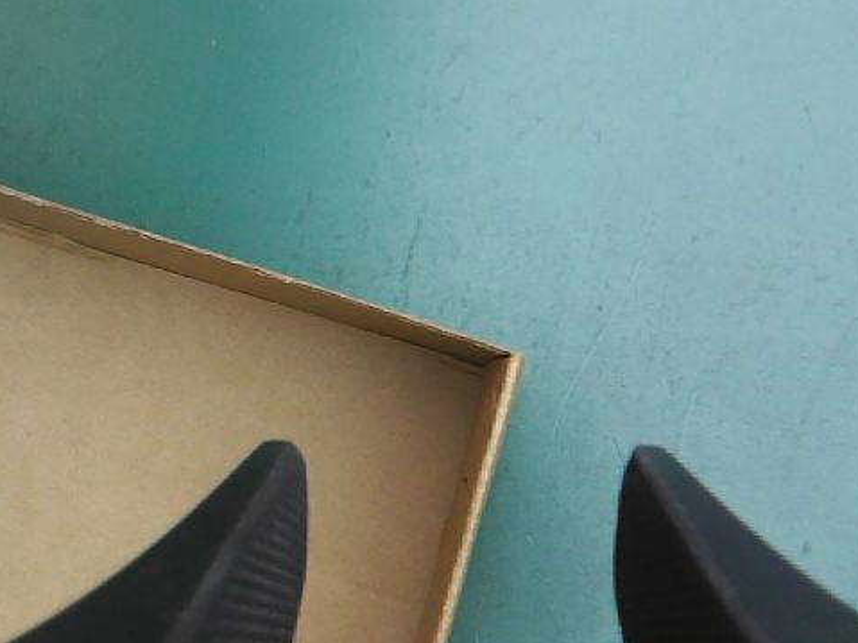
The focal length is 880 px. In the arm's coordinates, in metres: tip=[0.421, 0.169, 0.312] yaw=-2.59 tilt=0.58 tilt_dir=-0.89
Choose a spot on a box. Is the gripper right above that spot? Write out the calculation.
Box: at (95, 350)
Spot straight below the gripper: (491, 484)
Offset right in the picture ≈ -0.161 m
Offset up in the picture ≈ 0.047 m
Picture right, in the arm's axes = (cos(yaw), sin(yaw)) = (cos(-2.59), sin(-2.59)) = (-0.852, -0.524)
Picture up, in the arm's axes = (-sin(yaw), cos(yaw)) = (0.524, -0.852)
Move = offset right × picture right + offset up × picture up = -0.161 × (-0.852, -0.524) + 0.047 × (0.524, -0.852) = (0.162, 0.044) m
Target = tip + move = (0.421, 0.169) + (0.162, 0.044) = (0.583, 0.213) m
Distance to move = √(0.162² + 0.044²) = 0.168 m
Lined up (within 0.02 m)? 0.168 ≥ 0.02, so no
